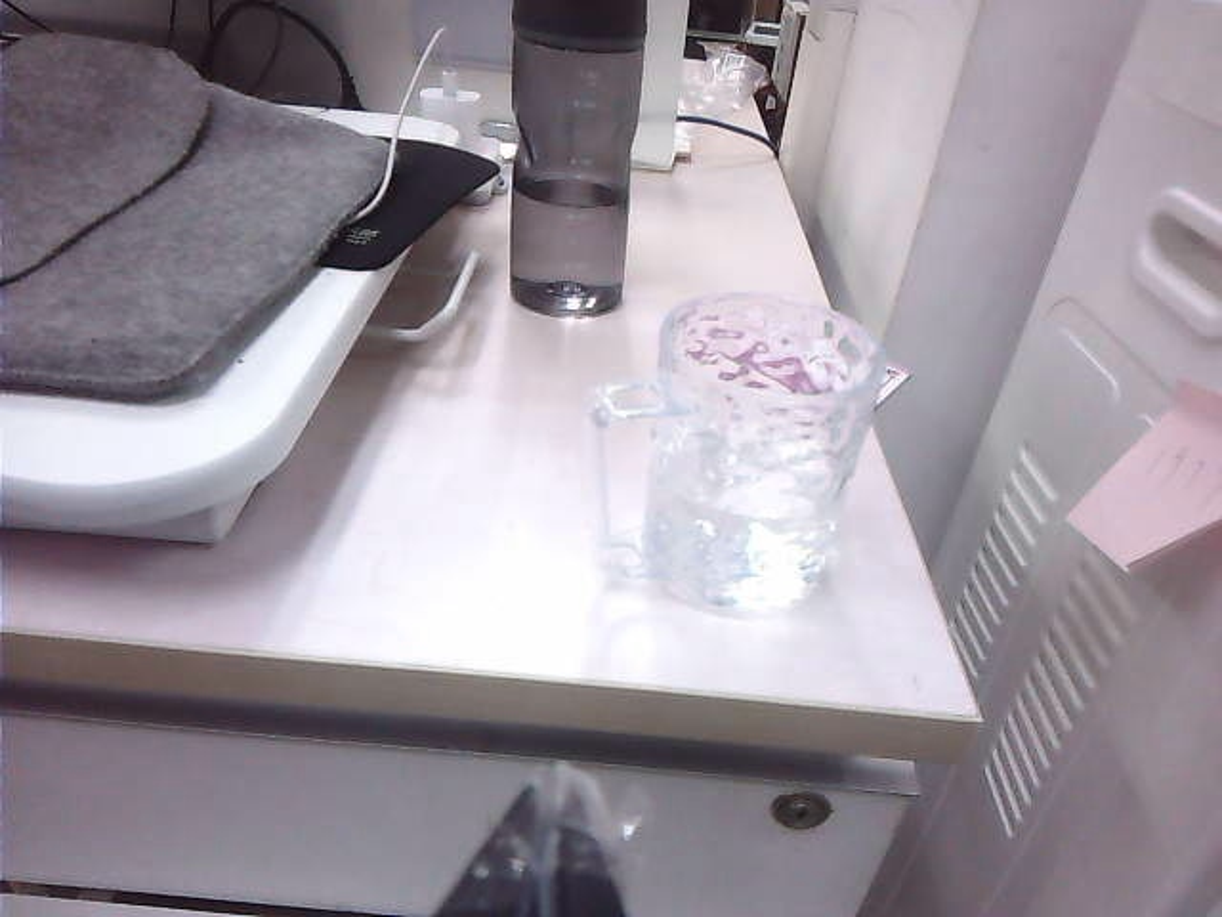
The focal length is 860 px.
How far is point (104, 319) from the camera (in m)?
0.313
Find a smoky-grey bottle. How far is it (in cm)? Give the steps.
Pixel: (579, 48)
Edge pixels: (517, 156), (628, 158)
Size in pixels = √((628 − 517)² + (158 − 156)²) = 111 px
Actual size ≈ 6.2 cm
Distance = focal length × actual size ÷ size in pixels = 860 × 6.2 ÷ 111 = 48.0 cm
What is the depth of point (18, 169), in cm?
41.3
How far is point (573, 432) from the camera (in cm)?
41.9
